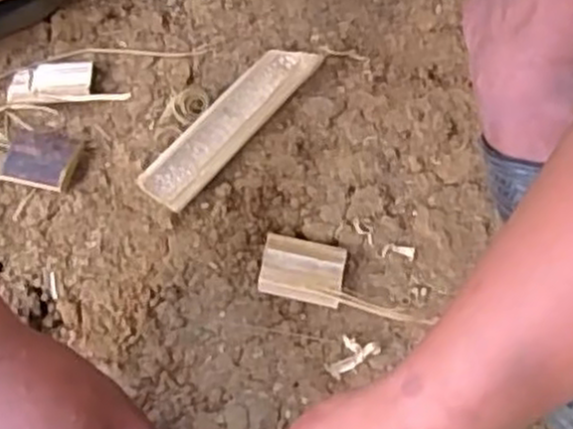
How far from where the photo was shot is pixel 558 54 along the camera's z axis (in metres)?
0.406

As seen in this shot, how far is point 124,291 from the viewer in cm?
46.7

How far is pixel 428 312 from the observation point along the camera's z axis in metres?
0.448

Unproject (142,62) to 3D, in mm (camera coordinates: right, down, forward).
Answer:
(-101, -108, 534)

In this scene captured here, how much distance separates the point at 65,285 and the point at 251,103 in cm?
16.6

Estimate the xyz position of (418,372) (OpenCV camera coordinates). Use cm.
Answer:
(4.9, 5.9, 28.7)

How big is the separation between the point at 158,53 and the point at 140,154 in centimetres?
8.1

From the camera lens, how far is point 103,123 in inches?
20.37

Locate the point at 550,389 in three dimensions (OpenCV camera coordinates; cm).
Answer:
(9.3, 6.1, 26.9)

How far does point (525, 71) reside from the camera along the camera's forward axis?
0.416 meters

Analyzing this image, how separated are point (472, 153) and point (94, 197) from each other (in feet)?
0.810

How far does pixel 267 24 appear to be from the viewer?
21.38 inches

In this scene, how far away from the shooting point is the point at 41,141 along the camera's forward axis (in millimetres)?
497

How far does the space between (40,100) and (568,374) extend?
390mm

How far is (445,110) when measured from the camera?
0.509 meters

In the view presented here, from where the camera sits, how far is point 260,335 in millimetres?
448

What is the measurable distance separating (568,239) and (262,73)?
30.3 cm
